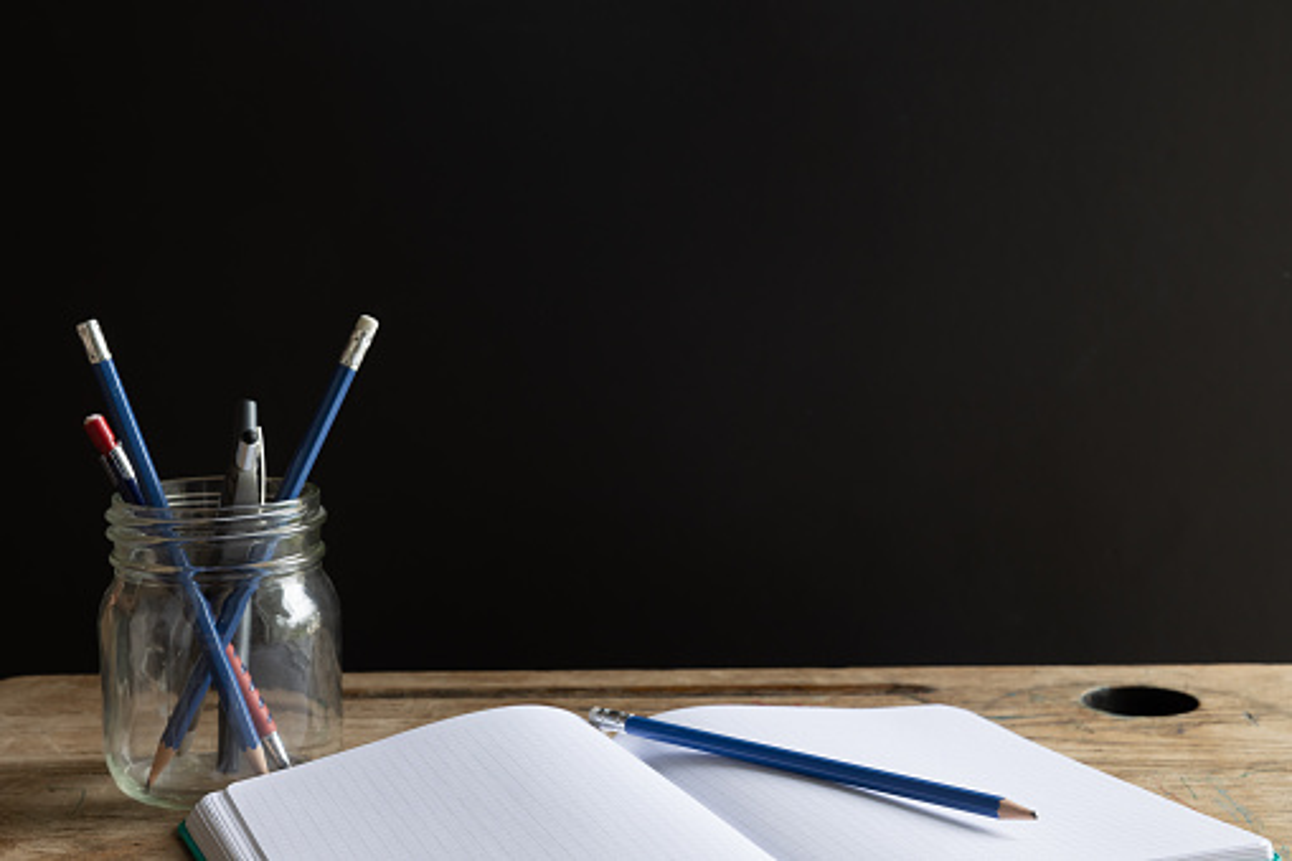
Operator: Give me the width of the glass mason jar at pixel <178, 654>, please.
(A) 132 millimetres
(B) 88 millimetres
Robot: (B) 88 millimetres
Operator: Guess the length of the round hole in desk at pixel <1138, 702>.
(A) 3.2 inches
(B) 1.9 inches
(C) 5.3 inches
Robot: (B) 1.9 inches
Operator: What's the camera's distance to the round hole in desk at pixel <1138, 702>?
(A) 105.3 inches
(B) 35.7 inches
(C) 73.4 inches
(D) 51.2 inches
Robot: (B) 35.7 inches
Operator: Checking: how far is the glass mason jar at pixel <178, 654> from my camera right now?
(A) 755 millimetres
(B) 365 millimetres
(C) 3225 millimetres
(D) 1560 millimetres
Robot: (A) 755 millimetres
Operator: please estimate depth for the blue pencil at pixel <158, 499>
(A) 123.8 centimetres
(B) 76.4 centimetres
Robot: (B) 76.4 centimetres
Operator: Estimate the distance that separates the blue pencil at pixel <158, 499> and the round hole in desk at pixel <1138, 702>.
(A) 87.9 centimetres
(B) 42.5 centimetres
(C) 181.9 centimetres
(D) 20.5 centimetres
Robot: (B) 42.5 centimetres
